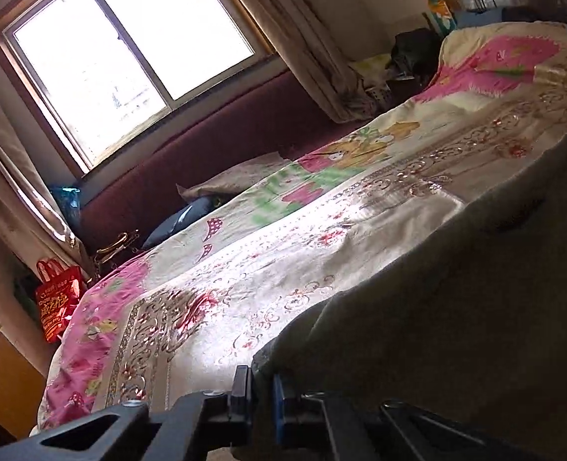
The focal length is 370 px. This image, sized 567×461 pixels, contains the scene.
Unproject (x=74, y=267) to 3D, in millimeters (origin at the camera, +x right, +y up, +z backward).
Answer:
(-1192, -177, -1885)

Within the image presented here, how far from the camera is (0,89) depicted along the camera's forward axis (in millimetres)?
1746

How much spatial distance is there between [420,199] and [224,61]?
2.016m

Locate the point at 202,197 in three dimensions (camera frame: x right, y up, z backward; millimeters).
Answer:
(-413, 178, -1893)

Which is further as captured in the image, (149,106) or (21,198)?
(149,106)

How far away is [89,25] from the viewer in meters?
1.933

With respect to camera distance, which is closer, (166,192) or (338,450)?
(338,450)

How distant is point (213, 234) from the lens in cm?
102.5

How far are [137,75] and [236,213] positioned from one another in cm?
161.9

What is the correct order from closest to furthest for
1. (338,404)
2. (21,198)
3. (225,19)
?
(338,404)
(21,198)
(225,19)

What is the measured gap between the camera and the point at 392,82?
182.9 centimetres

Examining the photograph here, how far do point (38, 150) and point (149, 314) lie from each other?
1.852 metres

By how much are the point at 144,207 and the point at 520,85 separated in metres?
1.903

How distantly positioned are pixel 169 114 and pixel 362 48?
1279mm

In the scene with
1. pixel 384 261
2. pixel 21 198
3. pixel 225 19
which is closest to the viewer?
pixel 384 261

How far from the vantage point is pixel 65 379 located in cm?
68.1

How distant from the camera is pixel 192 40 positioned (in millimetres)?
2143

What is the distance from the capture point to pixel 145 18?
202.2cm

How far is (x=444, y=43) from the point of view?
1364 mm

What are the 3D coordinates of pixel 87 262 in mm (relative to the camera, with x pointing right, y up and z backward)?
(-1137, -156, -1949)

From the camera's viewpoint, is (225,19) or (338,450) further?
(225,19)

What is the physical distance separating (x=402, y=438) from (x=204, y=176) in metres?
2.095

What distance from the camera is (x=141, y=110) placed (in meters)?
2.182
